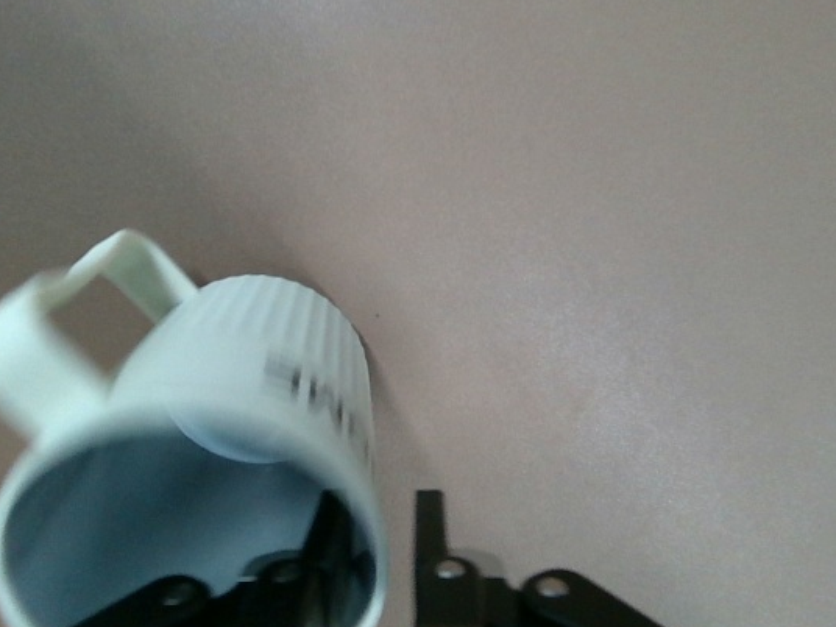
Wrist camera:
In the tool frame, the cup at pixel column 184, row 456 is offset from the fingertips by 6.7 cm left, 0.5 cm up and 3.4 cm forward.
